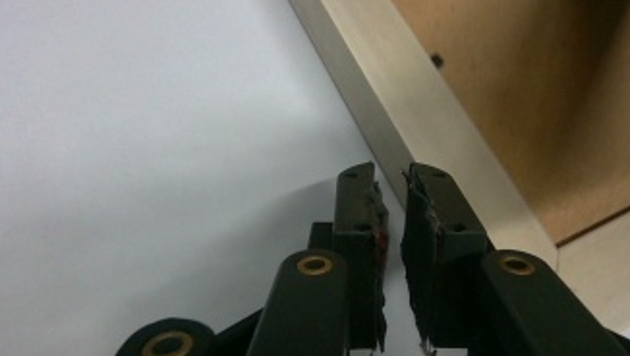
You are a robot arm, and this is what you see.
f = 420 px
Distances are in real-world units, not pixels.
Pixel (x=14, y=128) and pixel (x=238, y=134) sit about 0.06 m from each other.
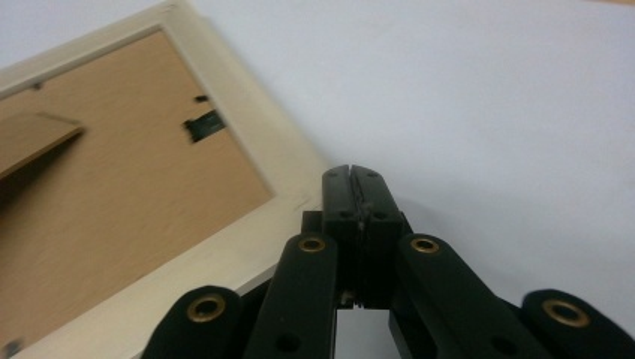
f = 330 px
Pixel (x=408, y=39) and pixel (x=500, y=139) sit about 0.09 m from each other.
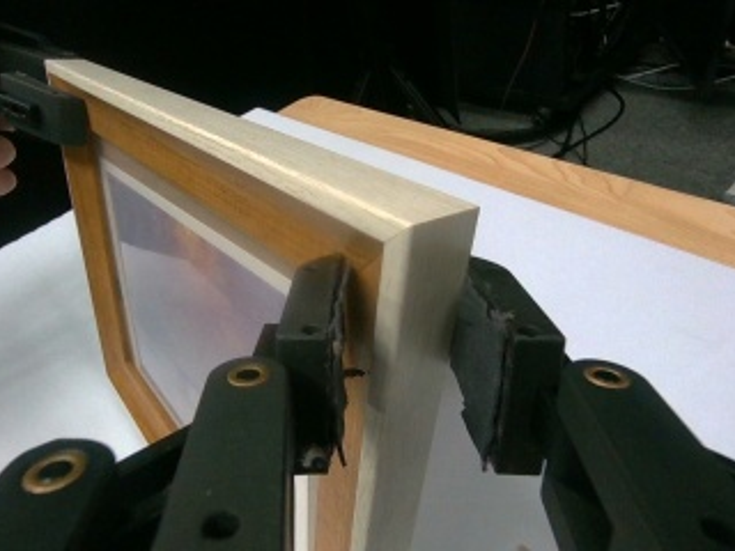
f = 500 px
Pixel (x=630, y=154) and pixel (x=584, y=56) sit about 0.43 m from each other.
